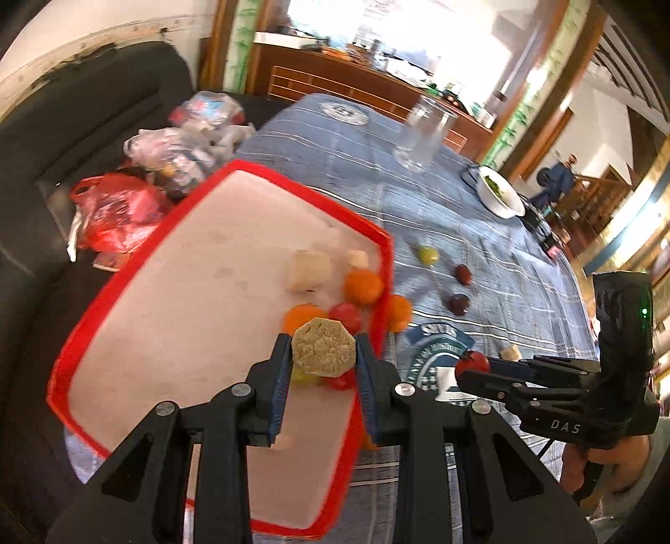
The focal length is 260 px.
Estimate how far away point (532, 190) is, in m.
3.284
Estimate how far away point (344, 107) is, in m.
0.555
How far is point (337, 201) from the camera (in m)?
0.328
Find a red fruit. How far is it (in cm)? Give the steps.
Pixel: (345, 312)
Edge pixels: (333, 306), (361, 325)
Size in the image = sqrt((361 - 333)^2 + (325 - 306)^2) = 34 px
True size ≈ 2.9 cm
Depth = focal length * true size / size in the image = 260 * 2.9 / 34 = 22.2 cm
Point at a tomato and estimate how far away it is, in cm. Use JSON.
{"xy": [347, 380], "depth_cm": 18.0}
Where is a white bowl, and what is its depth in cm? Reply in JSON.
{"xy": [510, 206], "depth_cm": 48.6}
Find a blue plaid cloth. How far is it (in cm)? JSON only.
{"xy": [524, 297], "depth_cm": 35.1}
